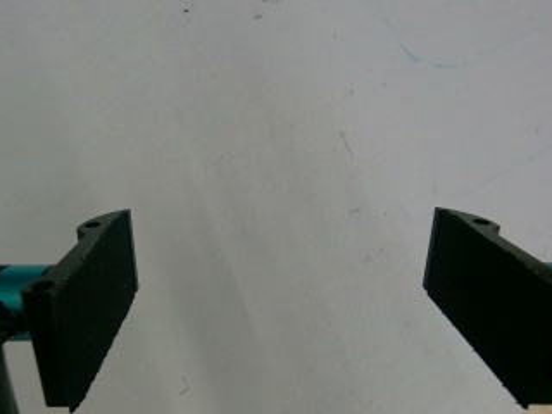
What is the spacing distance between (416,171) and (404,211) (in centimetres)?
2.6

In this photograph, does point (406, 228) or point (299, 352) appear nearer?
point (299, 352)

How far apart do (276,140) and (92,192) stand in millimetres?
102

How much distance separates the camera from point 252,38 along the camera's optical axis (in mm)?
216

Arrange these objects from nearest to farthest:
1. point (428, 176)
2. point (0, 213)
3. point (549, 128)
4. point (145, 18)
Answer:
point (0, 213), point (145, 18), point (428, 176), point (549, 128)

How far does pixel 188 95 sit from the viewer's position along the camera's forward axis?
202mm

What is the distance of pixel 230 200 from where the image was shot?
19.9 cm

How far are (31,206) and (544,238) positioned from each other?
29.2 cm

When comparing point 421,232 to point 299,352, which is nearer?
point 299,352

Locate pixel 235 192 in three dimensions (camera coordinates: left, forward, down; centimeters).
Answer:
(2.2, 20.1, -0.8)

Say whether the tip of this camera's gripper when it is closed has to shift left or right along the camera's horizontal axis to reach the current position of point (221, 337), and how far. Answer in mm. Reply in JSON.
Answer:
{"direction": "left", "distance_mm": 26}

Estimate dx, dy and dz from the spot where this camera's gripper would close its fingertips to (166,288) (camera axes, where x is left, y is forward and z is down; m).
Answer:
(0.054, 0.072, 0.035)

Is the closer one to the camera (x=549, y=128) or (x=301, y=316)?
(x=301, y=316)

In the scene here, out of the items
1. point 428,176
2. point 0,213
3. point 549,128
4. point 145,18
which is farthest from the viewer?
point 549,128

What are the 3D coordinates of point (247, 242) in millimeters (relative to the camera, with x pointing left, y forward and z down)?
(15, 198, 19)

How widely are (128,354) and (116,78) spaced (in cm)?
14.3

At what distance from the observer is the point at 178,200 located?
19.3 cm

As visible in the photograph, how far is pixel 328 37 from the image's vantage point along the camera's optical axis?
228 mm

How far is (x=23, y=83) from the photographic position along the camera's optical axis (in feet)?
0.597

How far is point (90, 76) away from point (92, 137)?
34 mm

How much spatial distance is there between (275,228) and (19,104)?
0.147 m

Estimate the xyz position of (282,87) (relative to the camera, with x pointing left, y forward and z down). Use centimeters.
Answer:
(-0.3, 21.6, -6.9)

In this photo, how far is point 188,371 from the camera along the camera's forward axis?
0.182m

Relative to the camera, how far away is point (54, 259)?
17.4 centimetres

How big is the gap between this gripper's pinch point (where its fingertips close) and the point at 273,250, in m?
0.090

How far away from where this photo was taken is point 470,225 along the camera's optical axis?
0.296 feet

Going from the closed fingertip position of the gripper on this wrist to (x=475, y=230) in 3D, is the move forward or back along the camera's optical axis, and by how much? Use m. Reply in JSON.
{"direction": "back", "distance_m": 0.024}
